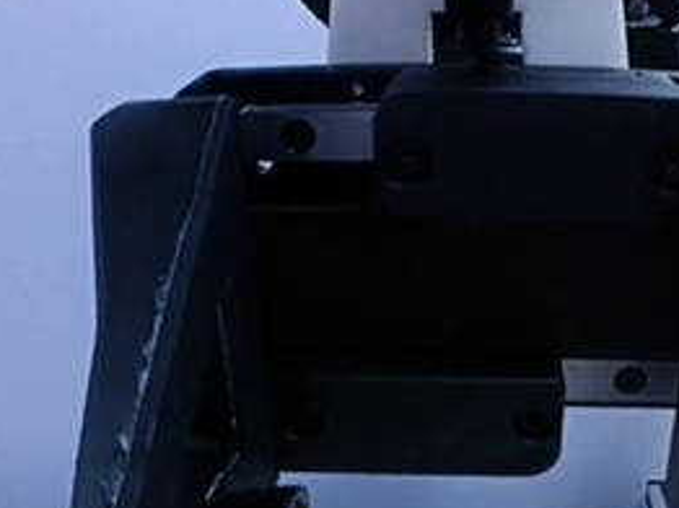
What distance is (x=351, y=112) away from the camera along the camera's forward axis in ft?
0.45

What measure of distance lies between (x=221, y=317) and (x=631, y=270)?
63 millimetres

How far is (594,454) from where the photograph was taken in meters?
0.74

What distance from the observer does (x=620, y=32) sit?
148mm

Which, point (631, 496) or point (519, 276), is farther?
point (631, 496)

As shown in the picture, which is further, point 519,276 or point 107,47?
point 107,47

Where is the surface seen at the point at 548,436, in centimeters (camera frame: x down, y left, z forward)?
(2.9, -3.4, 14.3)

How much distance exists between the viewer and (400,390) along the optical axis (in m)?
0.14

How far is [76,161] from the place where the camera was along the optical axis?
79.3 centimetres

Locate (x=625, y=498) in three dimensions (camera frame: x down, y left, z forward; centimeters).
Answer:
(20.9, -24.8, 74.4)

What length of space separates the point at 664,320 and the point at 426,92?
0.05m

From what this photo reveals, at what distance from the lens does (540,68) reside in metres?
0.15

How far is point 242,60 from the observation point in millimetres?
749

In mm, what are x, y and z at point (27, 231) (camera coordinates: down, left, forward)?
(-25, 287, 814)

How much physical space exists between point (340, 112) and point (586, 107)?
37mm

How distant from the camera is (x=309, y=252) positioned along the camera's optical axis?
0.466 feet

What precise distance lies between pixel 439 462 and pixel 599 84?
0.07 m

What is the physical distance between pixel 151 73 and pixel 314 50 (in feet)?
0.47

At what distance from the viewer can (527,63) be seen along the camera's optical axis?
0.491 feet
